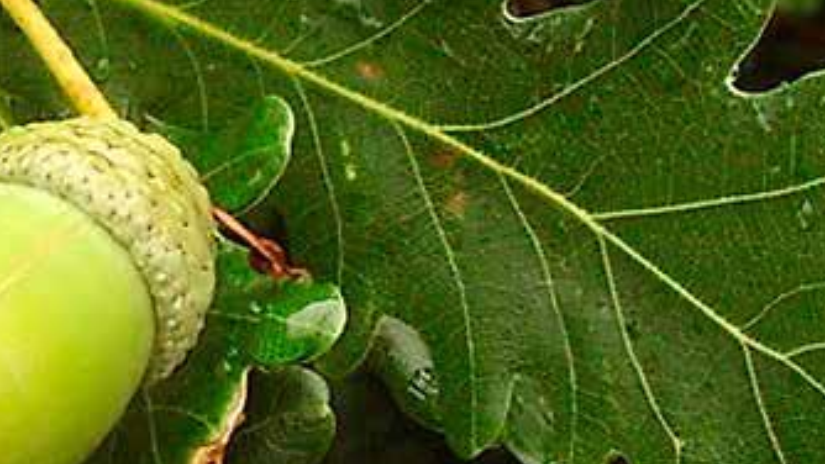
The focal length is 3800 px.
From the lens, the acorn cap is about two hundred twenty-three millimetres away.
